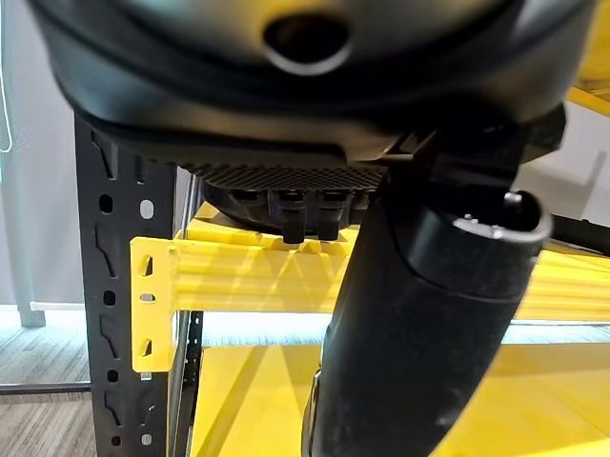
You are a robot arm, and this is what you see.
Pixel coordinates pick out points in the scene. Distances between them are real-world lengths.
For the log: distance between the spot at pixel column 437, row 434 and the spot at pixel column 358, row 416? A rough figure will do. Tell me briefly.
Somewhere around 2 centimeters.
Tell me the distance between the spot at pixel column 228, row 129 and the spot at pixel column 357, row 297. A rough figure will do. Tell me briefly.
Straight line: 5 centimeters.
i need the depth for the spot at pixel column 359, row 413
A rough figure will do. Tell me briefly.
Roughly 7 centimeters from the viewpoint.
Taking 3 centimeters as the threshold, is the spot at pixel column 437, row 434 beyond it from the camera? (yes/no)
yes
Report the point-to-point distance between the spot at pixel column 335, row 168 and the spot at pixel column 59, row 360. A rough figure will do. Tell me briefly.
Around 128 centimeters, point to point.
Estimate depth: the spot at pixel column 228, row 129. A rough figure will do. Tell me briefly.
Roughly 5 centimeters.
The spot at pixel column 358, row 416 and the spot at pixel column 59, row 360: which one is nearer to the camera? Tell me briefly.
Closer: the spot at pixel column 358, row 416
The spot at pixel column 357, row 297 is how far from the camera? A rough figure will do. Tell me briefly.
That's 7 centimeters.
